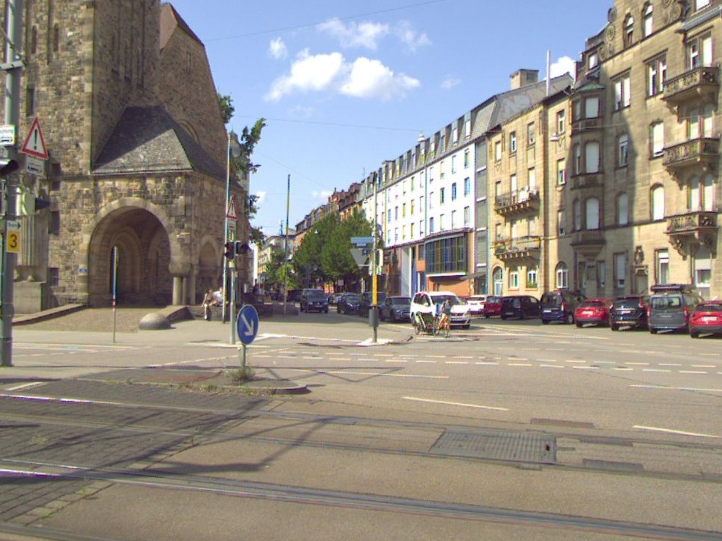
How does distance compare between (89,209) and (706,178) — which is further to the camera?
(706,178)

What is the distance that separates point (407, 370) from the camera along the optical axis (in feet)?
43.2

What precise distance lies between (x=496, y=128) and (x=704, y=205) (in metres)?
28.3

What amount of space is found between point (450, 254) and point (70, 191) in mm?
46070

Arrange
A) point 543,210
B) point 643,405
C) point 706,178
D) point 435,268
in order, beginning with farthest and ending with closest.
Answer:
point 435,268
point 543,210
point 706,178
point 643,405

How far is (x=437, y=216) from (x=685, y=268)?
4116 cm

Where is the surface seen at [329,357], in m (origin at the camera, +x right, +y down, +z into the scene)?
(-0.72, 1.83, 15.93)

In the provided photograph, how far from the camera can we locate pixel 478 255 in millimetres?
70120

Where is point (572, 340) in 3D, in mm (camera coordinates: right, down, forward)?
(6664, 2143, 24082)

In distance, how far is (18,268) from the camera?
3489 centimetres

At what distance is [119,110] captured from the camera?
37.1 m

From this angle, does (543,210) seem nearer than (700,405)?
No

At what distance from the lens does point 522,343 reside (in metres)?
22.4

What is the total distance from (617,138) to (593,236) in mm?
6213

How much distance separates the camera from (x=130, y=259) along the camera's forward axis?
128 ft

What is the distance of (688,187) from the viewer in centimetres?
4142

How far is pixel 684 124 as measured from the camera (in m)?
41.6

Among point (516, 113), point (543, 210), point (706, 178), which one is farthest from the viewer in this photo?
point (516, 113)

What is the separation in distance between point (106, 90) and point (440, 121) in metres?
49.8

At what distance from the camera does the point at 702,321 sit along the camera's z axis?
100ft

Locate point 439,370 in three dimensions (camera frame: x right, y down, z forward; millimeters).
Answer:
(1410, 1776, 13648)

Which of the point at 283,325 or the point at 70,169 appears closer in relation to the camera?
the point at 283,325

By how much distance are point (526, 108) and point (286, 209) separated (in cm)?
2616
